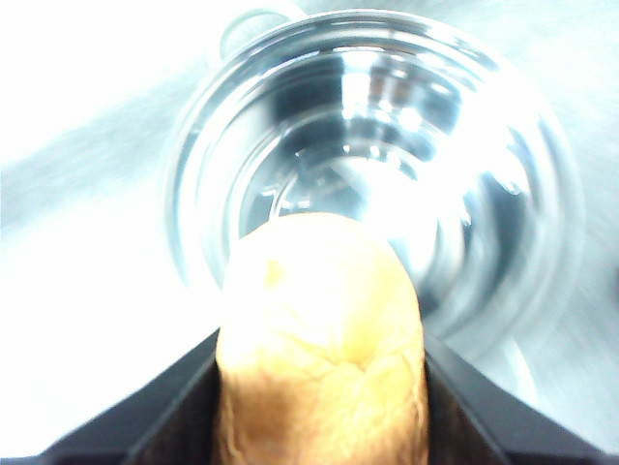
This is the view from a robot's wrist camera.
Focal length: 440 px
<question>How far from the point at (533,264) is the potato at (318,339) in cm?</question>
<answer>Looks like 19.4 cm.</answer>
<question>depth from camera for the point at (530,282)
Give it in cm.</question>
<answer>Roughly 24.0 cm from the viewpoint.</answer>
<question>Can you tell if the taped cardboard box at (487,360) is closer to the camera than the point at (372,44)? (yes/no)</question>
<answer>I don't see any taped cardboard box in this image.</answer>
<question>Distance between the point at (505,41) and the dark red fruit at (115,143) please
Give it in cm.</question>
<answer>I can't answer that: there isn't a dark red fruit in the photo.</answer>
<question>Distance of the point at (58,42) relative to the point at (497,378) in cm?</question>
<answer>Approximately 49.5 cm.</answer>
